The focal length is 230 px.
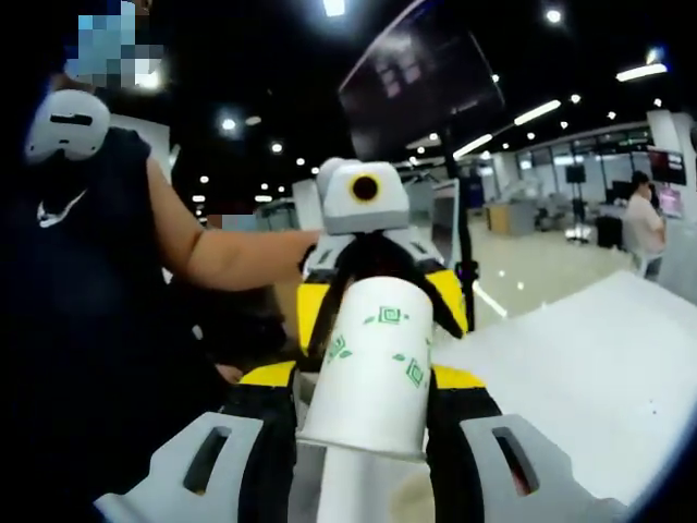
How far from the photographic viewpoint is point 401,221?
8.37 inches

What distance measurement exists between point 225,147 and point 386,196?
4331mm

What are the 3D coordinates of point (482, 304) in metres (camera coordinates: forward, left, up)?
(2.421, -1.439, -0.458)

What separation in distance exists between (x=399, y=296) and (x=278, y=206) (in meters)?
6.736

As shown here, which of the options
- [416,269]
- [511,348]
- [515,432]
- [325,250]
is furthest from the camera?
[511,348]

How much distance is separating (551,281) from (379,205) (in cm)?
328.8

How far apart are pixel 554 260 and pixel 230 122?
512.8cm

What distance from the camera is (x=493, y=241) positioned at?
4.439m

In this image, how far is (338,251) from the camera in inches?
7.86

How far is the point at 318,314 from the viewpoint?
0.137 meters

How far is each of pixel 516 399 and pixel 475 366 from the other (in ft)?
0.446

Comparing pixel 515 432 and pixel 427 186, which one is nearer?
pixel 515 432

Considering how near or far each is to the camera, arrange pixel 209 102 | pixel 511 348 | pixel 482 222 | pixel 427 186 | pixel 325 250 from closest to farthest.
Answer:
pixel 325 250 < pixel 511 348 < pixel 209 102 < pixel 482 222 < pixel 427 186

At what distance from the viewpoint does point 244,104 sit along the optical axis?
2217mm

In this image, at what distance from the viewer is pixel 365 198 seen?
0.662 ft

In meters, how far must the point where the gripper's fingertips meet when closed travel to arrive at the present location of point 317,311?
0.047

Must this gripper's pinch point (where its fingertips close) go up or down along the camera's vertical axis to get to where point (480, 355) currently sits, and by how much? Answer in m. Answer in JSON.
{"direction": "down", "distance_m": 0.154}

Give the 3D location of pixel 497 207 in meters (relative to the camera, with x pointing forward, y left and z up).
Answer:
(4.521, -3.131, 1.324)

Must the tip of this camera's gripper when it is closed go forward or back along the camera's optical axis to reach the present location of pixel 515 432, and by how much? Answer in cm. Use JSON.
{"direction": "back", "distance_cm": 8.0}

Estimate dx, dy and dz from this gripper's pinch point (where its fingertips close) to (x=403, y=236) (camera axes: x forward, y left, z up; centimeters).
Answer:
(8.1, -2.8, 8.1)

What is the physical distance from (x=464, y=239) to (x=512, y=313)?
6.534 feet

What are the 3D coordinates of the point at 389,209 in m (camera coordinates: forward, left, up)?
(0.205, -0.026, 0.050)

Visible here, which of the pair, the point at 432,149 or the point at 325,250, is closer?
the point at 325,250

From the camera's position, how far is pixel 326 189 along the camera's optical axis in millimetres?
220

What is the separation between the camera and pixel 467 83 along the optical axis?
302mm

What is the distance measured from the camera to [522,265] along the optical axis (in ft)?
10.055

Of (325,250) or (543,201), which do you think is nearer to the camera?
(325,250)
